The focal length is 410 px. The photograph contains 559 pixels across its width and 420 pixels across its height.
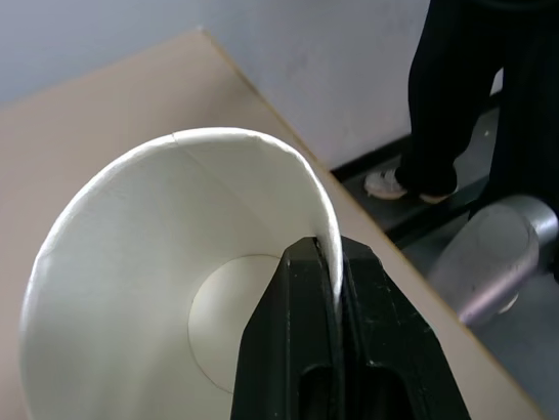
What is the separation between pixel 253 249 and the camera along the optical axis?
0.14 m

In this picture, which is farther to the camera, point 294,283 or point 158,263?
point 158,263

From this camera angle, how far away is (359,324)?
2.48 inches

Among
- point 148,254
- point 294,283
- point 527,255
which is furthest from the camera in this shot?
point 527,255

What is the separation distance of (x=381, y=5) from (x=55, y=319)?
962 millimetres

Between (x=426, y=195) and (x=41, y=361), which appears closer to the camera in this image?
(x=41, y=361)

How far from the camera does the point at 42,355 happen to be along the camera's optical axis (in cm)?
8.4

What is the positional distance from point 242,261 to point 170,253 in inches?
1.09

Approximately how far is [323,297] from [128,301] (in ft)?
0.23

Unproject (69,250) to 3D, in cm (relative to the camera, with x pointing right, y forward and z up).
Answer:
(-4.8, 9.1, -0.9)

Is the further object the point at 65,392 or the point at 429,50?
the point at 429,50

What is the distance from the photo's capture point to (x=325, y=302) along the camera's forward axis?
6.7 cm

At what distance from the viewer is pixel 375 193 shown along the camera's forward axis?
1153 millimetres

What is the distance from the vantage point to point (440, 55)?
0.81 meters

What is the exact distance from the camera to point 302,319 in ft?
0.21

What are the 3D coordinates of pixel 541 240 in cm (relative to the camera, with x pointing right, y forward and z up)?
(29.0, 44.3, -3.4)

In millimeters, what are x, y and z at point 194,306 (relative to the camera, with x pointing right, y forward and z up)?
(-30, 140, -34)

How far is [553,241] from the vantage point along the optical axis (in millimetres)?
444

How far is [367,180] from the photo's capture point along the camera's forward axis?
1169 mm

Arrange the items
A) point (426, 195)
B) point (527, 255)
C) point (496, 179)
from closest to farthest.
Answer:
point (527, 255), point (496, 179), point (426, 195)

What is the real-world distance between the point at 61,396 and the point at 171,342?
0.05m

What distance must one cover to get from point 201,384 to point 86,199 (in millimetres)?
72

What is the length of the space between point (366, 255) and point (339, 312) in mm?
13
